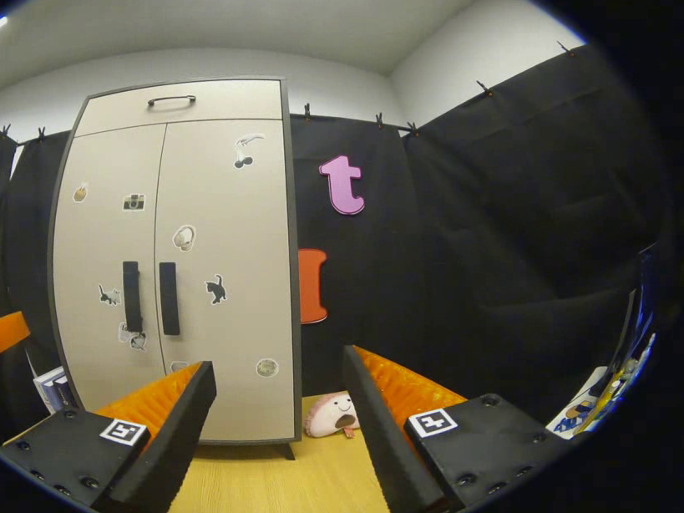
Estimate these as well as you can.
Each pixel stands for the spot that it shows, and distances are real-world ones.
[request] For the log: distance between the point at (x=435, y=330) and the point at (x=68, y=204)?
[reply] roughly 133.5 cm
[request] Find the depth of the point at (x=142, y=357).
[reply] roughly 39.7 cm
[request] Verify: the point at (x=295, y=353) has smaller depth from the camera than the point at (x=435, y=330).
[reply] yes
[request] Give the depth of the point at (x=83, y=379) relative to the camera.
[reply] roughly 32.5 cm
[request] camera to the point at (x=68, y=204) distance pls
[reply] roughly 33.4 cm
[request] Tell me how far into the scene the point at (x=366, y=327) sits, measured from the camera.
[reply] roughly 107.6 cm
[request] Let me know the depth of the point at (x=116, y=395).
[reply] roughly 36.1 cm
